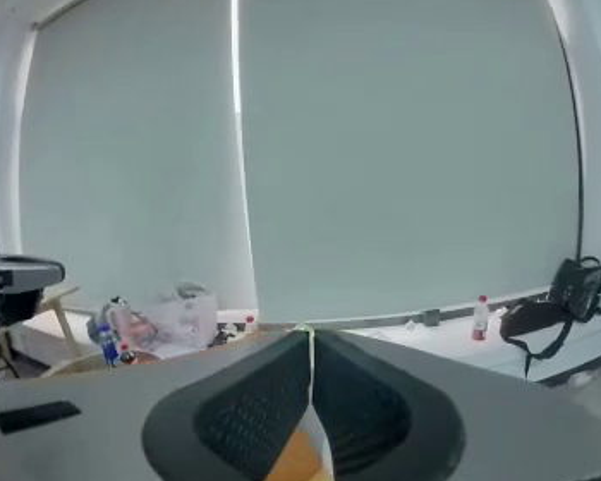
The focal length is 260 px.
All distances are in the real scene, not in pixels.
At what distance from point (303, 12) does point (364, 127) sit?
619 millimetres

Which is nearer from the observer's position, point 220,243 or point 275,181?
point 275,181

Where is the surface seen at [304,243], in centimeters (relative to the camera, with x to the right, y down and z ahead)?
(1.8, 1.2, 112.9)

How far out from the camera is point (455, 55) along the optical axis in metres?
0.868

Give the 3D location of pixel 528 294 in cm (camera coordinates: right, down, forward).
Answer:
(113.1, 30.8, 105.5)

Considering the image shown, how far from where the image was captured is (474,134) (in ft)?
3.077

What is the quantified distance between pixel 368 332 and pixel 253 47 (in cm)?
142.4

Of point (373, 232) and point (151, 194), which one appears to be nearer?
point (373, 232)

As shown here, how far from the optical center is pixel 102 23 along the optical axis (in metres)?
1.051

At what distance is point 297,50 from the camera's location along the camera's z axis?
959mm

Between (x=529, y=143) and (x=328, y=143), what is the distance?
3.131 ft

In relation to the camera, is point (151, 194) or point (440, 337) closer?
point (440, 337)

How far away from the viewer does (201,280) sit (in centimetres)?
128.9

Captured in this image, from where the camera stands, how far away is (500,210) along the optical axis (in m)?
0.995

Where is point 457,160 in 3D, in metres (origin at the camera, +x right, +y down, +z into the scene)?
(0.675, -0.330, 0.974)

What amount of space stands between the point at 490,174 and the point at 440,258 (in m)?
0.440

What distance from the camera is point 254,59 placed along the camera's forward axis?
99.1 centimetres

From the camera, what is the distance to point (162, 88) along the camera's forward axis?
3.598 ft

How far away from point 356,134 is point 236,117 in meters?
0.551

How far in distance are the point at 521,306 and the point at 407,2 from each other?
4.909ft

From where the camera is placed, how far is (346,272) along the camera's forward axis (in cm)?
113.7
